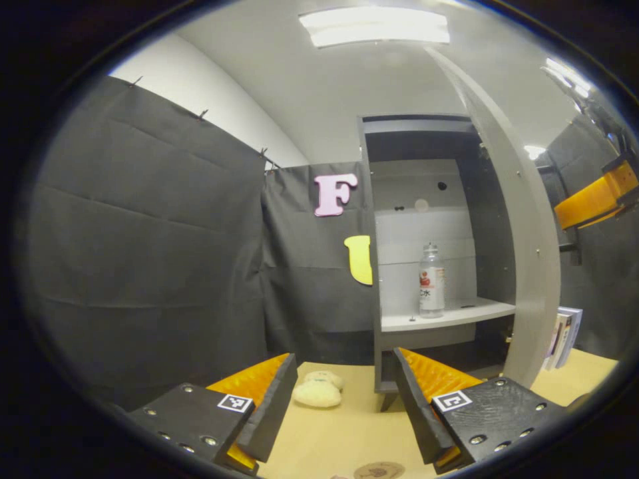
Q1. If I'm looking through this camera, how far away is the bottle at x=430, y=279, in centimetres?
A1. 53.1 cm from the camera.

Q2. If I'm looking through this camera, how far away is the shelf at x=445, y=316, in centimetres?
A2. 50.1 cm from the camera.

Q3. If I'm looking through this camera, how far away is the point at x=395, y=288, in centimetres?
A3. 80.2 cm from the camera.

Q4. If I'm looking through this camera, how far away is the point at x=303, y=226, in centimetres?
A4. 148.4 cm from the camera.

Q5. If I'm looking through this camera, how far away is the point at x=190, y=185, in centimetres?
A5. 99.2 cm from the camera.

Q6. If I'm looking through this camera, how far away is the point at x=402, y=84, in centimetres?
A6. 190.5 cm from the camera.

